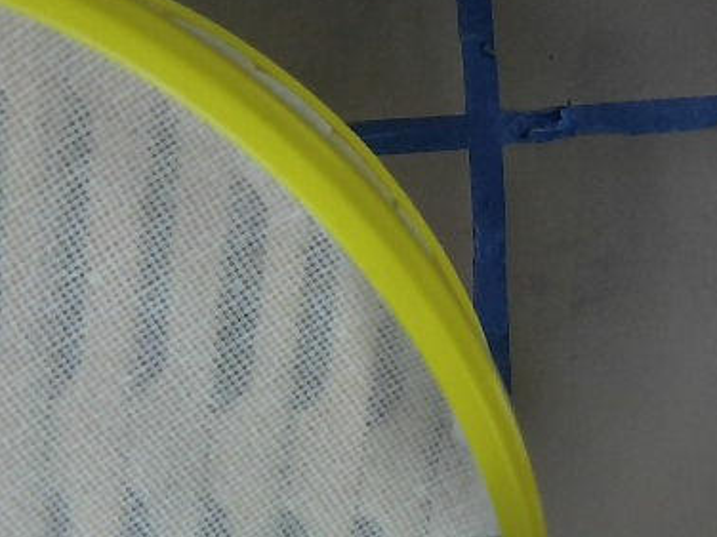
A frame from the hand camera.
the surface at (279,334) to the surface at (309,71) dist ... 11.1 centimetres
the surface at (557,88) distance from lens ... 25.0 centimetres
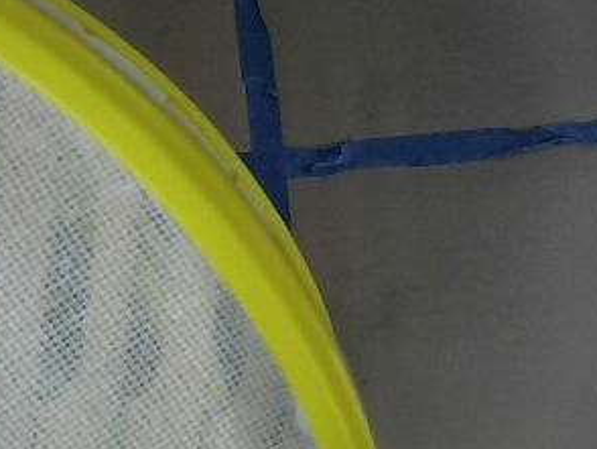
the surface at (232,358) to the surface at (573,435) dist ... 19.0 centimetres
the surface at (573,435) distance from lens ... 30.7 centimetres
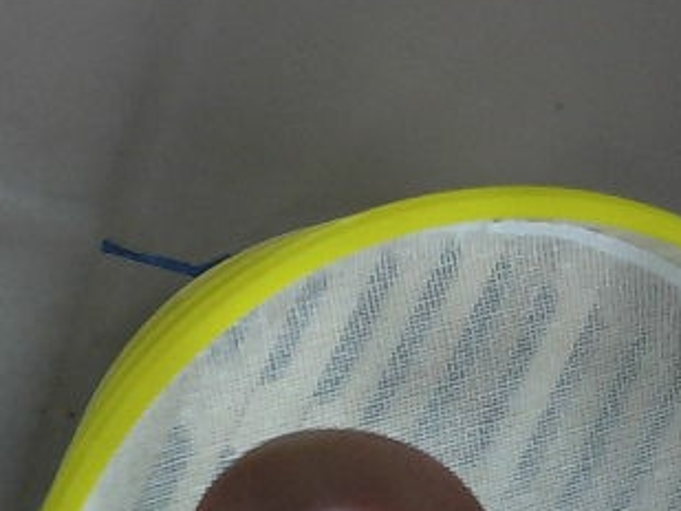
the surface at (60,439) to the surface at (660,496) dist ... 18.2 centimetres
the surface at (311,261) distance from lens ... 22.3 centimetres
